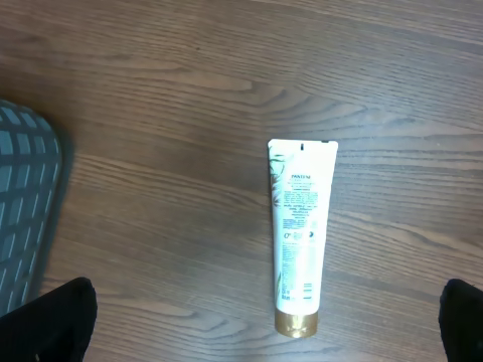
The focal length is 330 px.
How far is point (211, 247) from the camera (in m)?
0.396
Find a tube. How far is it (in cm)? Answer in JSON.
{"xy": [300, 159], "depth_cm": 36.5}
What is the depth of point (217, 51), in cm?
37.3
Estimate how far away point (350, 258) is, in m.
0.385
